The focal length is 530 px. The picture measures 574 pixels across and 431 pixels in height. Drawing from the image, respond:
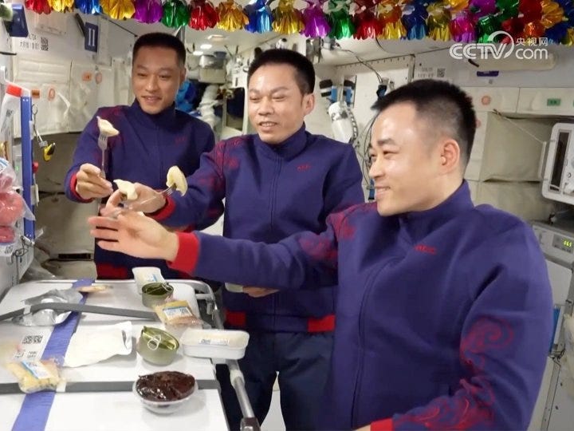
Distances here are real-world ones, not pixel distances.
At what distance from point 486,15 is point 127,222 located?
207cm

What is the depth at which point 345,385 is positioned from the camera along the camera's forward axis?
48.8 inches

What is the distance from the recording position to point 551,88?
9.02 ft

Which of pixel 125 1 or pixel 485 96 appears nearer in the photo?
pixel 125 1

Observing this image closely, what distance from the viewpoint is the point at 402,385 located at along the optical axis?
1.16 metres

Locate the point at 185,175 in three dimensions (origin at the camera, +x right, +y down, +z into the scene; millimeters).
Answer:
(-424, -168, 2192)

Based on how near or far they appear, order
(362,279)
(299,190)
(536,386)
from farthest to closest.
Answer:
(299,190) → (362,279) → (536,386)

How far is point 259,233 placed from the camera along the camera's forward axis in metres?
1.78

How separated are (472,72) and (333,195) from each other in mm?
1848

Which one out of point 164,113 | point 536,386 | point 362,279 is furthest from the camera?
point 164,113

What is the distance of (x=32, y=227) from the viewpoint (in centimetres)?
196

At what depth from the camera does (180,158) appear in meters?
2.16

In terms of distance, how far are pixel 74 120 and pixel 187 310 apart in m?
1.89

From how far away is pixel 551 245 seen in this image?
118 inches

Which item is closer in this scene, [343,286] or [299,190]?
[343,286]

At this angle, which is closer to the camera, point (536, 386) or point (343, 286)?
point (536, 386)

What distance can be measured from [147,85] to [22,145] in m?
0.51

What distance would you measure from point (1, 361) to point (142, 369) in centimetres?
36

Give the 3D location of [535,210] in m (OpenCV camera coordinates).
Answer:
(1.64, -0.03, 3.48)

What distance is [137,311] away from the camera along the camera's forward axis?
1.63m

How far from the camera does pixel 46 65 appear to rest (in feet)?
8.47

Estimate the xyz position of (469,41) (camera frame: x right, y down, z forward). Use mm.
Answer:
(924, -879, 2657)

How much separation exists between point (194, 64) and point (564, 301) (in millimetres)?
6964
